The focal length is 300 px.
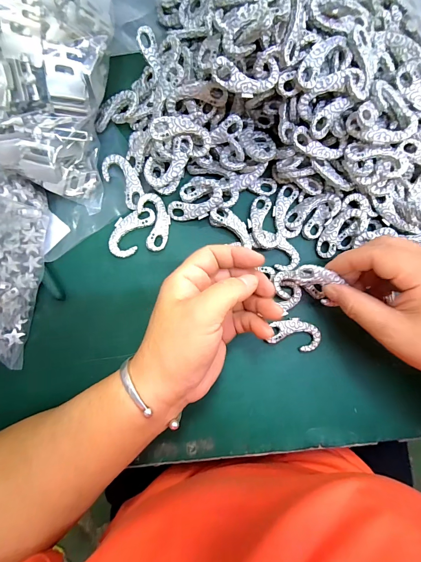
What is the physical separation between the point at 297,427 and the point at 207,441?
0.256 ft

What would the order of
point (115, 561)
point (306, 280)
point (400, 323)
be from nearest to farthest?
point (115, 561), point (400, 323), point (306, 280)

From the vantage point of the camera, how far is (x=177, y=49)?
0.246 m

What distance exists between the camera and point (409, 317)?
7.67 inches

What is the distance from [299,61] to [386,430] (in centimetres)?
30.9

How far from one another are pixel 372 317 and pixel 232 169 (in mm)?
161

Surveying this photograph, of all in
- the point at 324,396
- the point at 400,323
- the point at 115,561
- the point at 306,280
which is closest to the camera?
the point at 115,561

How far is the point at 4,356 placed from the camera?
246 millimetres

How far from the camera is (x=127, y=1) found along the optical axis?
266 millimetres

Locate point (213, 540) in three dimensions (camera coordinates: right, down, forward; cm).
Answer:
(0.2, 14.6, 16.8)

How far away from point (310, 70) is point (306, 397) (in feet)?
0.859

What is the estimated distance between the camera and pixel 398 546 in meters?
0.171

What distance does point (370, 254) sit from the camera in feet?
0.685

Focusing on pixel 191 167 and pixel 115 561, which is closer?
pixel 115 561

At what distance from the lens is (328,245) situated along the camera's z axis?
26.7 cm

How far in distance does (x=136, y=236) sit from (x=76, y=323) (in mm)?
93

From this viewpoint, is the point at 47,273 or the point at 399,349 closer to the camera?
the point at 399,349

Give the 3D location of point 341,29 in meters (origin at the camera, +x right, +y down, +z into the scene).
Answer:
(0.100, -0.191, 0.227)

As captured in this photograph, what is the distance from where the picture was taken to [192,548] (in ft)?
0.544

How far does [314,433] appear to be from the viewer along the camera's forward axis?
25.8 cm

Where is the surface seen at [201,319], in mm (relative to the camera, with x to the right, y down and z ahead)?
(-5, 23, 181)

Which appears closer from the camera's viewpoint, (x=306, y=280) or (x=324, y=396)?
(x=306, y=280)

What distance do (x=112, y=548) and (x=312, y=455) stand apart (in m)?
0.229
